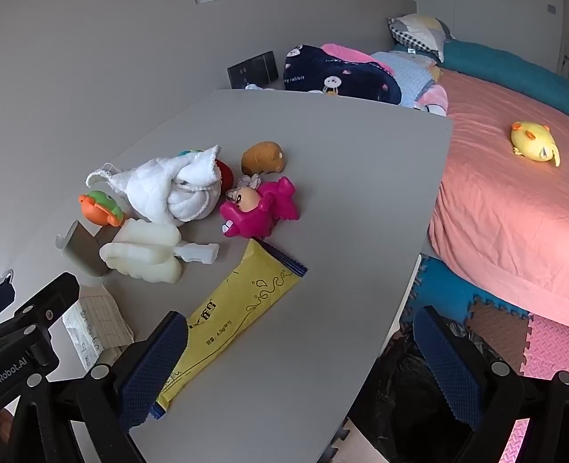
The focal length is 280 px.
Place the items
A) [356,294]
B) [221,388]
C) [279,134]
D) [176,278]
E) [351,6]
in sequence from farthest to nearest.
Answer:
[351,6]
[279,134]
[176,278]
[356,294]
[221,388]

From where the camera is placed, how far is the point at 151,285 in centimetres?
21.2

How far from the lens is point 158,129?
456 millimetres

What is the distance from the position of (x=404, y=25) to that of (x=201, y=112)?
5.208 feet

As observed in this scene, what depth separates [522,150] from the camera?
661mm

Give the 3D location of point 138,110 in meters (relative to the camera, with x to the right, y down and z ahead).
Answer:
(-0.276, -0.224, 0.426)

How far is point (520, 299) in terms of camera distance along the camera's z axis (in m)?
0.701

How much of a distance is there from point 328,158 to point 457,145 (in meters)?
0.705

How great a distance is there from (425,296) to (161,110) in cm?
101.0

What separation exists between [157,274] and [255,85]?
1.964 feet

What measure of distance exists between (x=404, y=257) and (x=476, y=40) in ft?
9.633

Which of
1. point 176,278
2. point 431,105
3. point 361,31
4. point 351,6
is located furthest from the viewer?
point 361,31

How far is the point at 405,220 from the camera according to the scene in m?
0.217

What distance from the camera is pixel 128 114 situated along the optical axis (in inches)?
16.23

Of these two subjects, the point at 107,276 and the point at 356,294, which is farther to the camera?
the point at 107,276

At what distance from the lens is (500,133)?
2.524 ft

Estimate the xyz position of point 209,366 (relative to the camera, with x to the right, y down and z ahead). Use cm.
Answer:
(-5.0, 8.8, 16.1)

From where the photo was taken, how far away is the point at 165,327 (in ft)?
0.292

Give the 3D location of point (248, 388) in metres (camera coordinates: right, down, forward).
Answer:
(-0.023, 0.096, 0.149)

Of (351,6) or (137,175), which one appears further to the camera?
(351,6)

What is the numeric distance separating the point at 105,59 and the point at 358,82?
0.521 meters

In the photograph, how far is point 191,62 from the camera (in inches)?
18.59

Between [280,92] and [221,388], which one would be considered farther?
[280,92]
